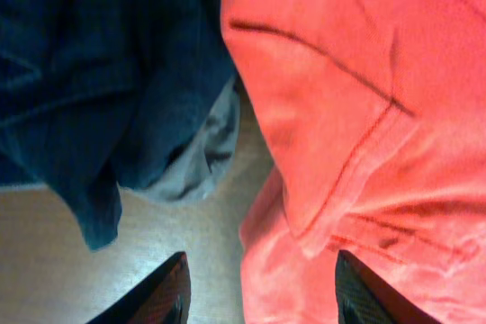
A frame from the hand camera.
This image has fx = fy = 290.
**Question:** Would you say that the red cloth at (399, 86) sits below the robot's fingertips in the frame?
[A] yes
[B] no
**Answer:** [B]

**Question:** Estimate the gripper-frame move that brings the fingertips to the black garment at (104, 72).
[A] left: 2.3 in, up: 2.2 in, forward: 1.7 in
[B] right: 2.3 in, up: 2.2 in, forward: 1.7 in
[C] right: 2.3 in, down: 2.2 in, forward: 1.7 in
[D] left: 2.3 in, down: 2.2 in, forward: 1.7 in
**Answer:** [A]

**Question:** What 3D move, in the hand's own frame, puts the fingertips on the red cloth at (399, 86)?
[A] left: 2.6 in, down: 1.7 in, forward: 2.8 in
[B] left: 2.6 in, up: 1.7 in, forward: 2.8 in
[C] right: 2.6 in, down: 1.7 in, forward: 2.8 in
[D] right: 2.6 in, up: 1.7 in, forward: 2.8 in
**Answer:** [D]

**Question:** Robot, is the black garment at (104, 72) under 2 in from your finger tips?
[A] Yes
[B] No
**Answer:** [B]

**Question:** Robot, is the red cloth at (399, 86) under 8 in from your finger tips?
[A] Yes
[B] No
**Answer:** [A]

